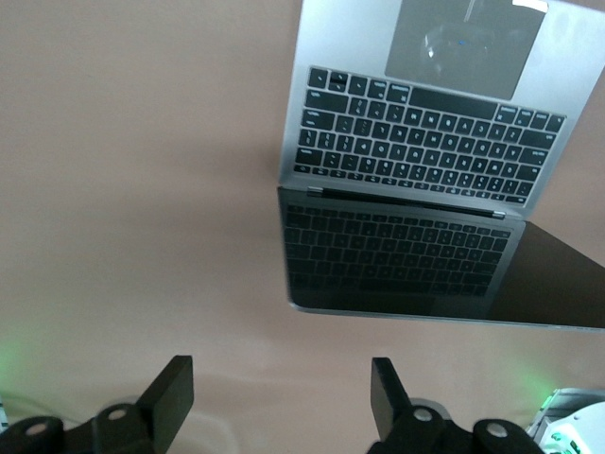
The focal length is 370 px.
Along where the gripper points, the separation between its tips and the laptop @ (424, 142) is 22 cm.
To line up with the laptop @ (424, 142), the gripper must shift right.
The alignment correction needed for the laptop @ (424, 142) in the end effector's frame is 13 cm to the right and 13 cm up.
